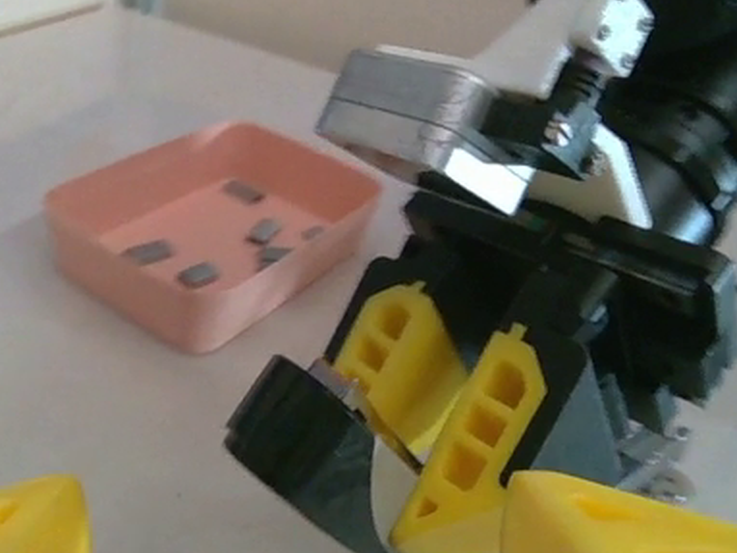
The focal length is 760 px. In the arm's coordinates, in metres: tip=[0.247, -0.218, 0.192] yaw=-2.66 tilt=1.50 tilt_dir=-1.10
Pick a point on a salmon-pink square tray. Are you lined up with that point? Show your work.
Salmon-pink square tray: at (157, 303)
Where the gripper would land if it went straight down: below the picture
Offset right in the picture ≈ -0.047 m
Offset up in the picture ≈ 0.242 m
Picture right, in the arm's axes = (cos(yaw), sin(yaw)) = (cos(-2.66), sin(-2.66)) = (-0.886, -0.463)
Picture up, in the arm's axes = (-sin(yaw), cos(yaw)) = (0.463, -0.886)
Move = offset right × picture right + offset up × picture up = -0.047 × (-0.886, -0.463) + 0.242 × (0.463, -0.886) = (0.154, -0.193) m
Goal = tip + move = (0.247, -0.218) + (0.154, -0.193) = (0.401, -0.411) m
Length of the move = √(0.154² + (-0.193)²) = 0.247 m
Lined up (within 0.02 m)? 0.247 ≥ 0.02, so no
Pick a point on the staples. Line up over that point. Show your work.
Staples: at (267, 232)
Where the gripper would land if it went straight down: below the picture
Offset right in the picture ≈ 0.008 m
Offset up in the picture ≈ 0.356 m
Picture right, in the arm's axes = (cos(yaw), sin(yaw)) = (cos(-2.66), sin(-2.66)) = (-0.886, -0.463)
Picture up, in the arm's axes = (-sin(yaw), cos(yaw)) = (0.463, -0.886)
Move = offset right × picture right + offset up × picture up = 0.008 × (-0.886, -0.463) + 0.356 × (0.463, -0.886) = (0.158, -0.319) m
Goal = tip + move = (0.247, -0.218) + (0.158, -0.319) = (0.405, -0.537) m
Length of the move = √(0.158² + (-0.319)²) = 0.356 m
Lined up before moving (within 0.02 m)? 0.356 ≥ 0.02, so no
